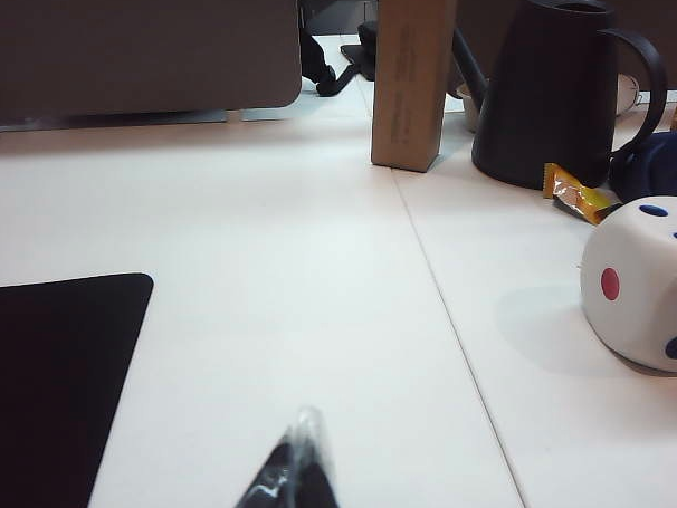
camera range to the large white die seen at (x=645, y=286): 283 mm
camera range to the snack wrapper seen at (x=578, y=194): 478 mm
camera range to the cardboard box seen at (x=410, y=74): 526 mm
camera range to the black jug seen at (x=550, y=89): 490 mm
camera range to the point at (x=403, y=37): 510 mm
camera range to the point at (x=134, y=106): 710 mm
